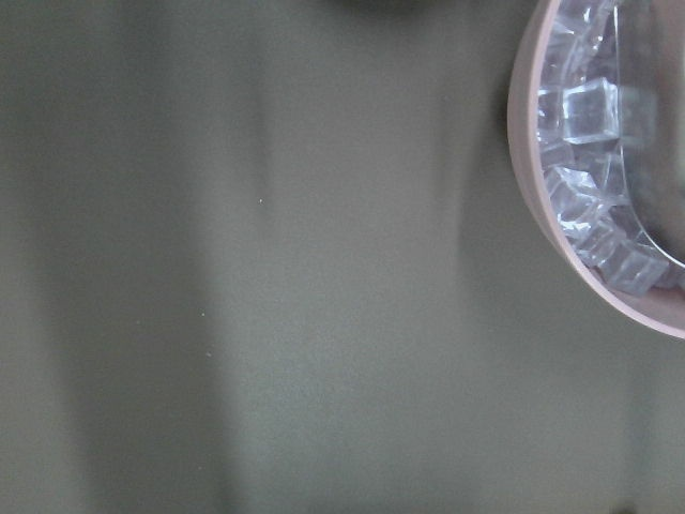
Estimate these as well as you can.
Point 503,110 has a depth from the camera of 274 mm.
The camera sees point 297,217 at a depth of 279 mm.
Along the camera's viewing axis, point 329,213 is 279 mm out.
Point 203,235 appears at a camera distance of 277 mm.
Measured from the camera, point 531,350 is 307 mm away.
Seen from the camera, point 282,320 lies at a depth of 291 mm.
